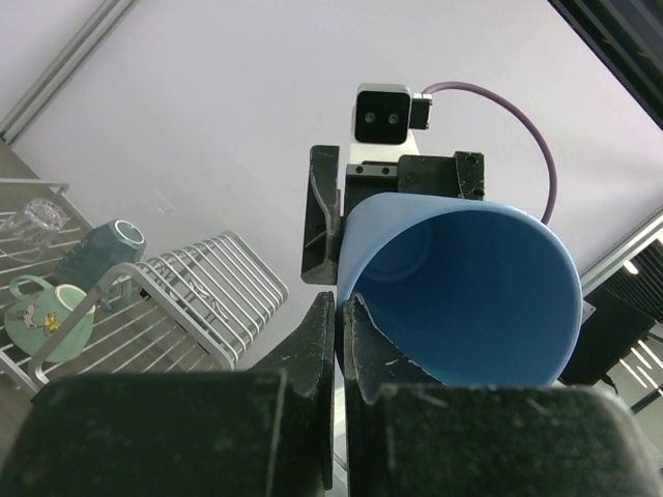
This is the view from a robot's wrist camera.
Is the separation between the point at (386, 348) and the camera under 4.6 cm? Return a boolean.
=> false
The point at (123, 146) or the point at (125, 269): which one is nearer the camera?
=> the point at (125, 269)
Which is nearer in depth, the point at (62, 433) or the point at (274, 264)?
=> the point at (62, 433)
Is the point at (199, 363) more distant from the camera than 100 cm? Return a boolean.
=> false
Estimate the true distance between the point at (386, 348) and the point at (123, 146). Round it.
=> roughly 89 cm
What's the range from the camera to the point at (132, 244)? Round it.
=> roughly 57 cm
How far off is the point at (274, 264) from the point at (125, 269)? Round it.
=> roughly 47 cm
